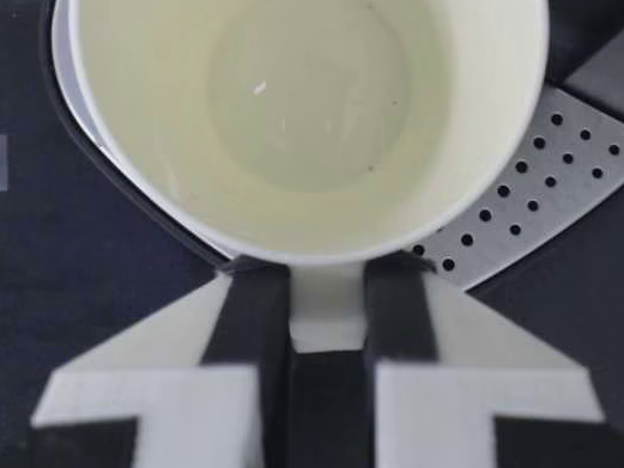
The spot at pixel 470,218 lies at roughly 21.3 cm from the camera.
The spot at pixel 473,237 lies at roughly 21.2 cm from the camera.
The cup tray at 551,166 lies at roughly 21.5 cm from the camera.
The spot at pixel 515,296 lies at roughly 24.4 cm from the camera.
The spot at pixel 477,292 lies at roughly 21.2 cm from the camera.
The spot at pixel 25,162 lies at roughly 24.3 cm from the camera.
